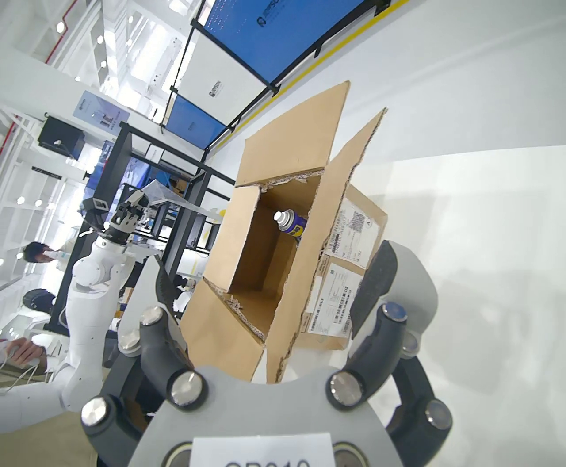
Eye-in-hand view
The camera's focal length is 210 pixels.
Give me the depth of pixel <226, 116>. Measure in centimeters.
330.2 centimeters
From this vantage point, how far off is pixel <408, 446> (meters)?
0.056 meters
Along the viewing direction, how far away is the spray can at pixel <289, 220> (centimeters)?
40.9 centimeters
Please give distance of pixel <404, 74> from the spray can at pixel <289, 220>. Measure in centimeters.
138.1 centimeters
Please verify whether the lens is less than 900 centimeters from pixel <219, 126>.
yep
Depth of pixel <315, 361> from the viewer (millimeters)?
384 millimeters
